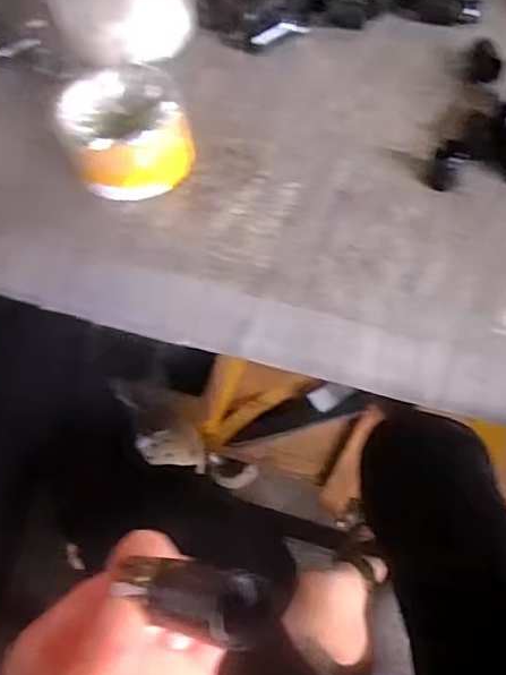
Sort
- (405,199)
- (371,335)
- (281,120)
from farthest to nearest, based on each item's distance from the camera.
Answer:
(281,120) > (405,199) > (371,335)

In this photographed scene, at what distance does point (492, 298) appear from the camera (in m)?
0.395

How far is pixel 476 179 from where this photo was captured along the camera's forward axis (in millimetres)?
443

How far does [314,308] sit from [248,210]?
0.096 metres

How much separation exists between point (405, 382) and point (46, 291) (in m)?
0.248

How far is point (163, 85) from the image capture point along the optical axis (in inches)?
18.55

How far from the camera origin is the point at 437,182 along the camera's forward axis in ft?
1.448

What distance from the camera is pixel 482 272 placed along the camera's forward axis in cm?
40.5

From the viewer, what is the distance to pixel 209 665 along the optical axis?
261 millimetres

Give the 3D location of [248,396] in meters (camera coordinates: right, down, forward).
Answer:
(-0.007, 0.103, 1.093)

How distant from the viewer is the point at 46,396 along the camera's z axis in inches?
26.03

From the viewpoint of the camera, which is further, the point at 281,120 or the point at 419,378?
the point at 281,120

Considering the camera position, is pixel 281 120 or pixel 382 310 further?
pixel 281 120

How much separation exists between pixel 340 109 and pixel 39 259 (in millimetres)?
253

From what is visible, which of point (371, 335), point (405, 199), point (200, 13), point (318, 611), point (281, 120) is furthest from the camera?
point (318, 611)

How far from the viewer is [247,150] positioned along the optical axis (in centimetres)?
49.3

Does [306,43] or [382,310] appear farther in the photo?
[306,43]

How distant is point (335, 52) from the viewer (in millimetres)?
537

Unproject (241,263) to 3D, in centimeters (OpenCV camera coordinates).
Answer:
(-0.7, -4.9, 43.1)

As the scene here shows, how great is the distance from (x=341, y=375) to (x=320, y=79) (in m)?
0.273

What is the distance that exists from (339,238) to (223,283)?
0.278 ft

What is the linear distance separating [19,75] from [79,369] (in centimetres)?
29.7

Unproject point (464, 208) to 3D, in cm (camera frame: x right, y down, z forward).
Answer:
(14.5, -8.7, 43.1)
